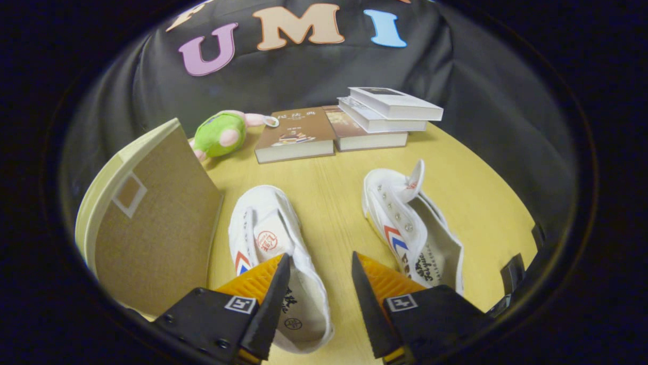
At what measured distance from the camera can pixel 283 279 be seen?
0.108 meters

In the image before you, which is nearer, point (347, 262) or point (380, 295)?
point (380, 295)

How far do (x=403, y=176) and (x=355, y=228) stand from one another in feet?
0.354

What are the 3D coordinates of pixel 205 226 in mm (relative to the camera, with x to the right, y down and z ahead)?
(-170, 71, 202)

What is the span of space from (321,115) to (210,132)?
0.291 m

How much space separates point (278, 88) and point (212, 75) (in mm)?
316

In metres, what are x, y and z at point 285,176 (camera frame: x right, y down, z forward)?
(-0.071, -0.014, 0.320)

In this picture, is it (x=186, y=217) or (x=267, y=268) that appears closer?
(x=267, y=268)

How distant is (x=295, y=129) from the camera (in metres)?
0.389

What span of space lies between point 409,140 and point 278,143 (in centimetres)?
30.9

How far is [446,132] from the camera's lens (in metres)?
0.733

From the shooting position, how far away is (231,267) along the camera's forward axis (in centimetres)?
18.2

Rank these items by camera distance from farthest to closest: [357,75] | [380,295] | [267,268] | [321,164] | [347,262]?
[357,75]
[321,164]
[347,262]
[267,268]
[380,295]

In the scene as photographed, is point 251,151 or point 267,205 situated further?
point 251,151

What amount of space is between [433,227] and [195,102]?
3.017ft

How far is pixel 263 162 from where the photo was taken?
0.347 m

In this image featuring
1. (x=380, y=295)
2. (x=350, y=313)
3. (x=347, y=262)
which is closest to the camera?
(x=380, y=295)

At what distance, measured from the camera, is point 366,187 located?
234 millimetres

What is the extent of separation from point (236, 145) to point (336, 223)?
29.4cm

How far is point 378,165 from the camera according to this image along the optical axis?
0.328 metres

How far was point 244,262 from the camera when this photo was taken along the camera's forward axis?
139 mm

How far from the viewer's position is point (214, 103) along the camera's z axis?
0.574 meters

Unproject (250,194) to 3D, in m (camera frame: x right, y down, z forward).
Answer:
(-0.091, 0.017, 0.202)
